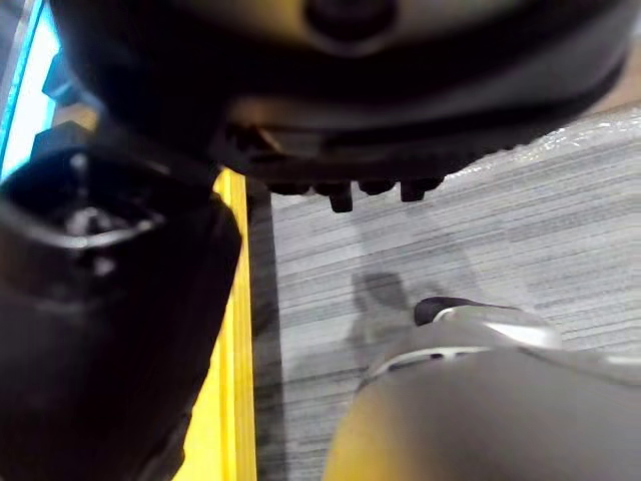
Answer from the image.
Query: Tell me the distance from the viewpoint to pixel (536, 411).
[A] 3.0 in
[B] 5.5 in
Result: B
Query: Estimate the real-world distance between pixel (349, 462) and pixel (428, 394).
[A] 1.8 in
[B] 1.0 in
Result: A
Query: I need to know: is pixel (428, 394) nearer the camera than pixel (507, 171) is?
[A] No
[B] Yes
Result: B
